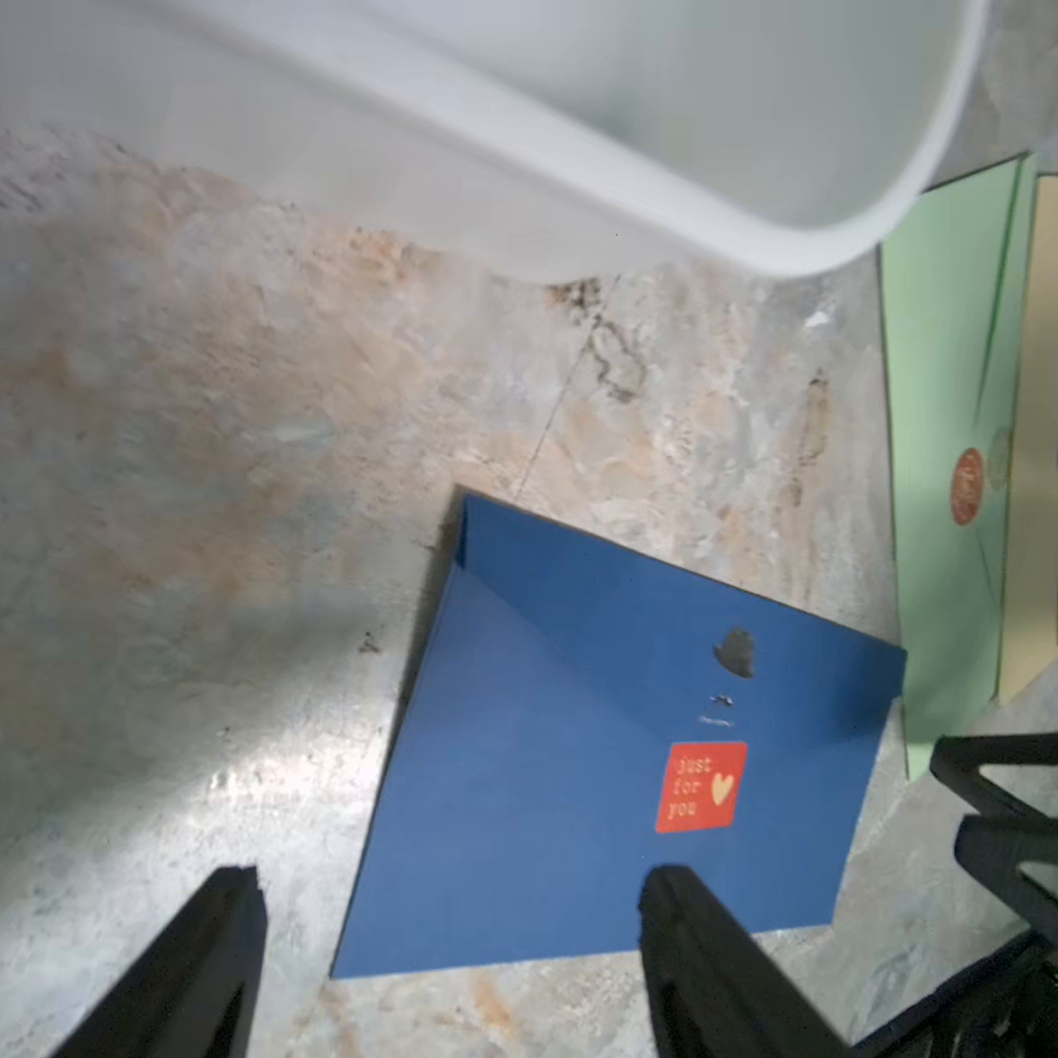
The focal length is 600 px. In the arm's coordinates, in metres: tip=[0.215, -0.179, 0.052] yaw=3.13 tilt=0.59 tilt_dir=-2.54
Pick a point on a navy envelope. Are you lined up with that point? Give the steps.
Navy envelope: pixel (572, 675)
Where the gripper would land: (353, 764)
Error right in the picture ≈ 0.061 m
Error up in the picture ≈ 0.009 m
Picture right, in the arm's axes = (cos(yaw), sin(yaw)) = (cos(3.13), sin(3.13)) = (-1.000, 0.012)
Picture up, in the arm's axes = (-sin(yaw), cos(yaw)) = (-0.012, -1.000)
Move = error right × picture right + error up × picture up = 0.061 × (-1.000, 0.012) + 0.009 × (-0.012, -1.000) = (-0.061, -0.008) m
New position = tip + move = (0.215, -0.179) + (-0.061, -0.008) = (0.154, -0.187) m
Distance to move = √((-0.061)² + (-0.008)²) = 0.062 m
Lined up (within 0.02 m)? 0.062 ≥ 0.02, so no
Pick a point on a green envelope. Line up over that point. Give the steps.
Green envelope: pixel (956, 259)
Where the gripper would land: (353, 764)
Error right in the picture ≈ 0.232 m
Error up in the picture ≈ 0.131 m
Picture right, in the arm's axes = (cos(yaw), sin(yaw)) = (cos(3.13), sin(3.13)) = (-1.000, 0.012)
Picture up, in the arm's axes = (-sin(yaw), cos(yaw)) = (-0.012, -1.000)
Move = error right × picture right + error up × picture up = 0.232 × (-1.000, 0.012) + 0.131 × (-0.012, -1.000) = (-0.234, -0.128) m
New position = tip + move = (0.215, -0.179) + (-0.234, -0.128) = (-0.019, -0.307) m
Distance to move = √((-0.234)² + (-0.128)²) = 0.267 m
Lined up already (within 0.02 m)? 0.267 ≥ 0.02, so no
